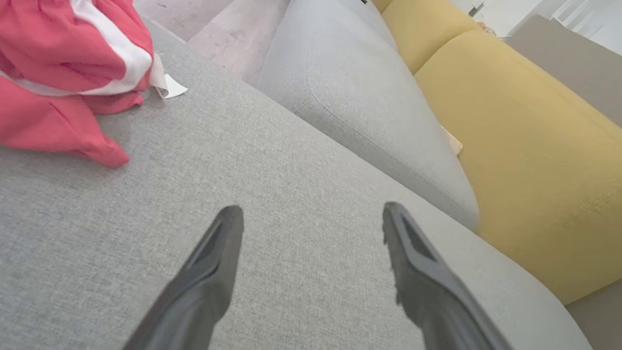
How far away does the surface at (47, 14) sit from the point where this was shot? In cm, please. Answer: 17.8cm.
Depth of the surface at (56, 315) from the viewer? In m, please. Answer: I'd say 0.153m.
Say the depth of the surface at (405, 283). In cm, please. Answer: 8.2cm, roughly.
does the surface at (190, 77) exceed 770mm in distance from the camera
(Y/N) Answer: N
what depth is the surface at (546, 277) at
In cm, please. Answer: I'd estimate 81.6cm.
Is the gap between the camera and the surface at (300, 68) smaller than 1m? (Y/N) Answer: Y
